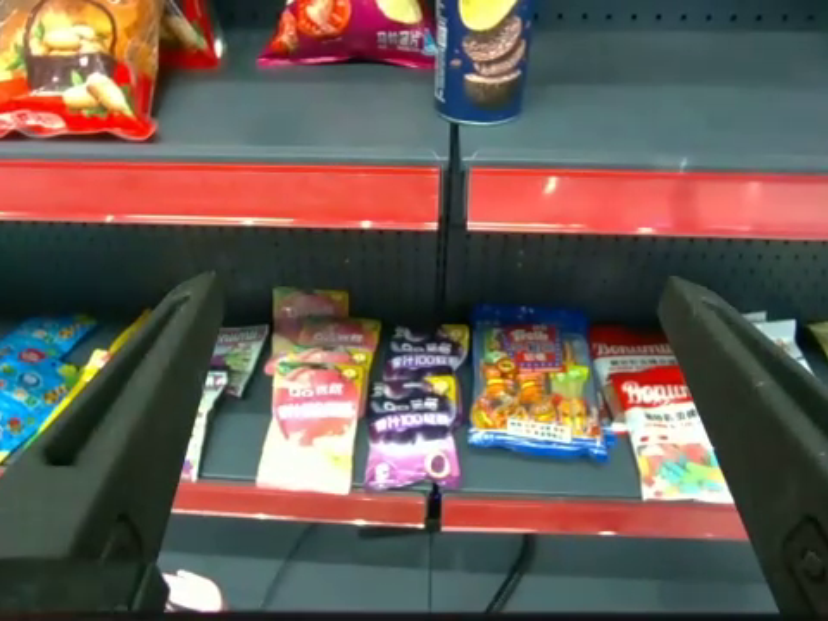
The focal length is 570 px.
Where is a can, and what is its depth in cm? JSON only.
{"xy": [482, 37], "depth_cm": 37.4}
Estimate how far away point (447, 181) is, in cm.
37.8
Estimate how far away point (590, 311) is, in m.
0.829
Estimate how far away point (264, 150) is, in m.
0.373
